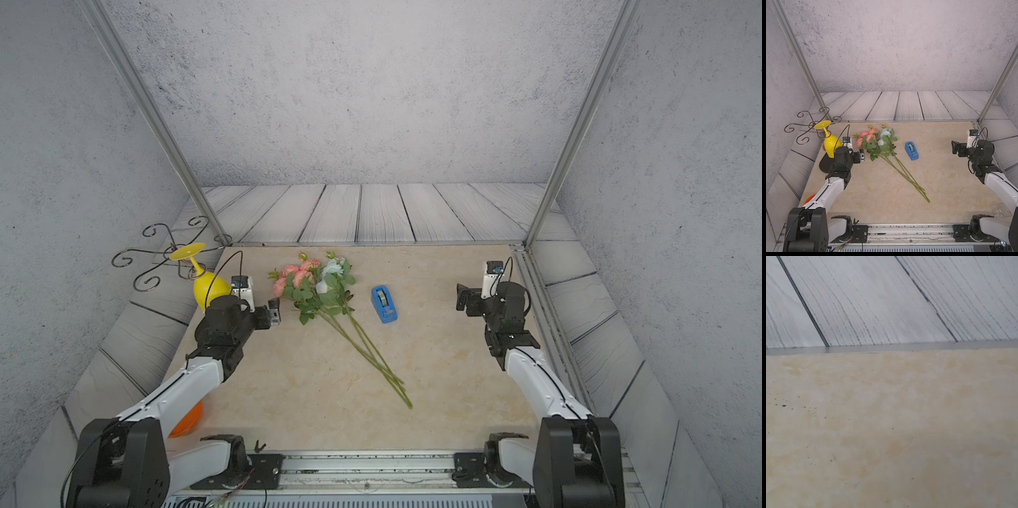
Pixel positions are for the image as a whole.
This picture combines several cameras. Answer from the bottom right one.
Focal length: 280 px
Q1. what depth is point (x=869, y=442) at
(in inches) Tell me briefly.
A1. Seen from the camera, point (x=869, y=442) lies at a depth of 13.2 in.

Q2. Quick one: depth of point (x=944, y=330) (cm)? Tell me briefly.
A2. Point (x=944, y=330) appears at a camera distance of 46.1 cm.

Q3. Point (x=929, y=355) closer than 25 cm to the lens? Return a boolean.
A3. False

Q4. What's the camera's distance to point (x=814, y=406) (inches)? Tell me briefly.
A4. From the viewpoint of this photo, point (x=814, y=406) is 14.7 in away.

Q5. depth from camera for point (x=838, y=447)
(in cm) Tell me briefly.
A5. In camera coordinates, point (x=838, y=447) has a depth of 33.2 cm.

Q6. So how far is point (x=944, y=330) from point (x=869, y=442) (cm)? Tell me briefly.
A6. The vector from point (x=944, y=330) to point (x=869, y=442) has a length of 22.4 cm.

